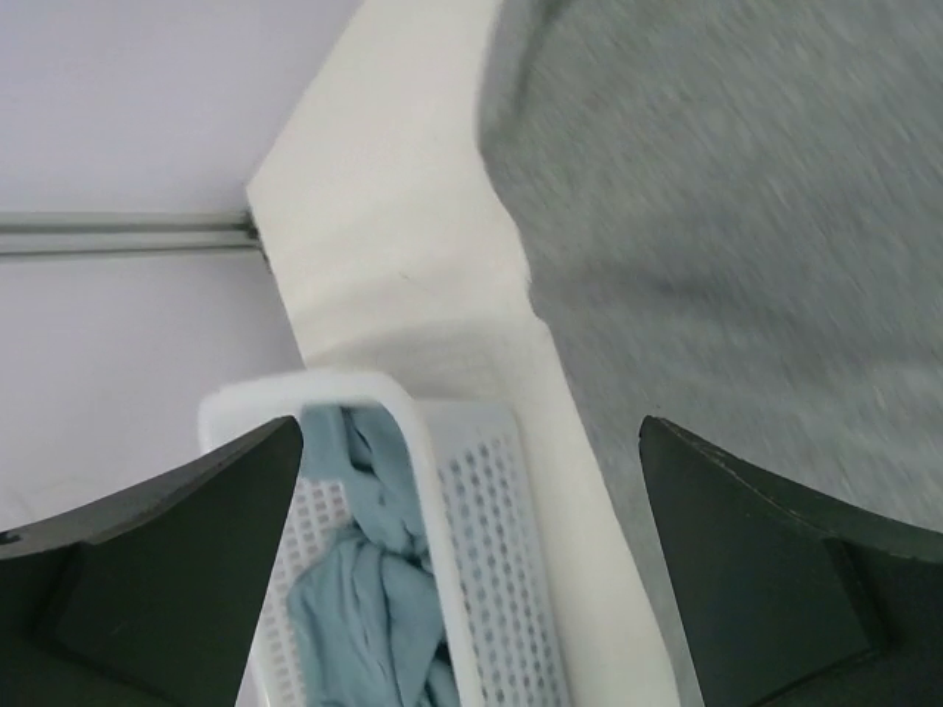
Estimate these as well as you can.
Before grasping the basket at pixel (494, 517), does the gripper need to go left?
no

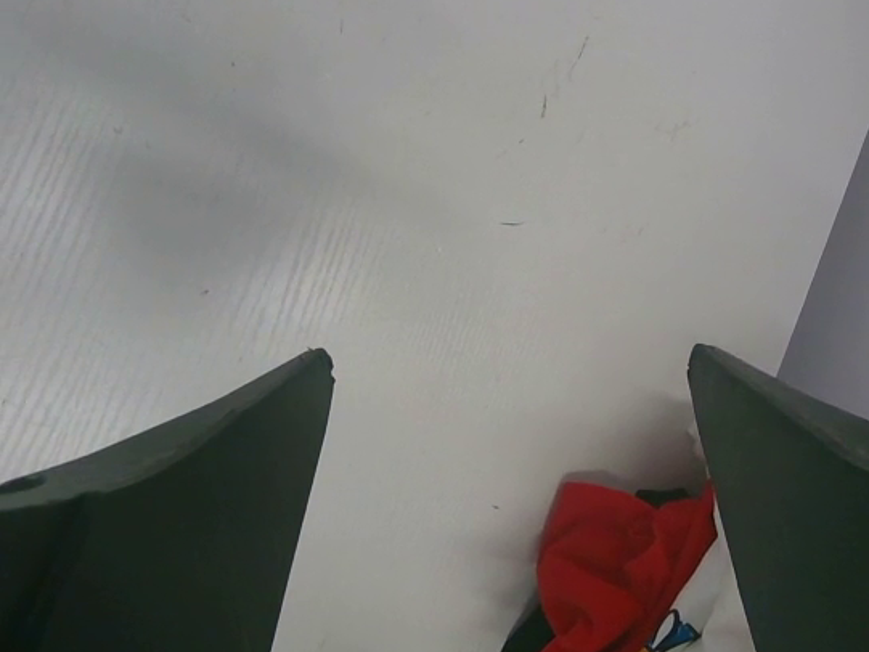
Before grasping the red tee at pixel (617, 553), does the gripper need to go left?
no

